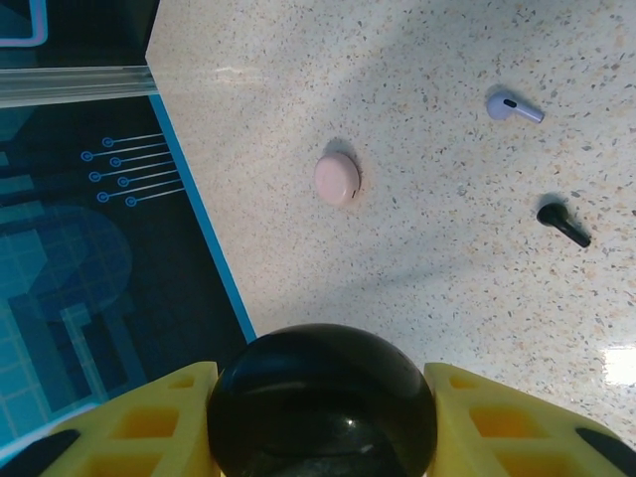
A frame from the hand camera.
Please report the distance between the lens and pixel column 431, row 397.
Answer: 80mm
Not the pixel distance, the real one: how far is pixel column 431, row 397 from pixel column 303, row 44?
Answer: 352mm
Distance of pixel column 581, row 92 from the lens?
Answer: 206mm
